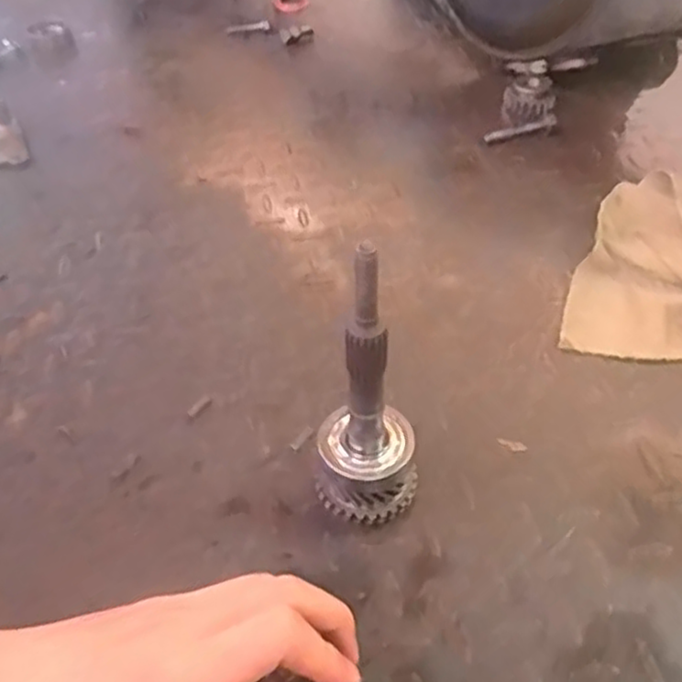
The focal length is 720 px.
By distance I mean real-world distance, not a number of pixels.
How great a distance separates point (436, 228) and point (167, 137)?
29.6 centimetres

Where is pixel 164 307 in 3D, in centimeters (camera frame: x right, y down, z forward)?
(-13.5, -2.6, 55.1)

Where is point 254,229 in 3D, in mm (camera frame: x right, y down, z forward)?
(-72, -93, 602)

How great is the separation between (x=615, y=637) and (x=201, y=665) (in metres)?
0.213

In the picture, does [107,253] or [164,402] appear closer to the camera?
[164,402]

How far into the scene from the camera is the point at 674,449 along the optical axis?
0.429 metres

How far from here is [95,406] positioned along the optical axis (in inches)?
18.38

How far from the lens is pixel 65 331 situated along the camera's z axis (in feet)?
1.705

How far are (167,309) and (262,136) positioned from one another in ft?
0.851

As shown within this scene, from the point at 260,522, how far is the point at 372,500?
6.5cm

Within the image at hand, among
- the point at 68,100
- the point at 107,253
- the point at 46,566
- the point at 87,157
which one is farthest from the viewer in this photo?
the point at 68,100

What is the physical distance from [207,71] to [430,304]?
0.468 meters

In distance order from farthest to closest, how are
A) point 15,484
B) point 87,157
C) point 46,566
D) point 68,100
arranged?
point 68,100 > point 87,157 > point 15,484 > point 46,566

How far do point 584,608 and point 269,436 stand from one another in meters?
0.202

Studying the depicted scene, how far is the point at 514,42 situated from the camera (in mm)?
699

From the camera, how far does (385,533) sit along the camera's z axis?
397mm

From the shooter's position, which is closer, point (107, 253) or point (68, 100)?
point (107, 253)

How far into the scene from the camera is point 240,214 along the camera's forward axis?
2.040 ft

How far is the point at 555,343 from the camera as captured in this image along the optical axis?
497mm

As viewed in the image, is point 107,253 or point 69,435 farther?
point 107,253

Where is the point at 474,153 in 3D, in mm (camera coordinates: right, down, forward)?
(127, -179, 688)

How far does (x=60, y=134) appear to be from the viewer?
0.710 meters

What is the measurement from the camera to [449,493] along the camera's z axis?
16.42 inches
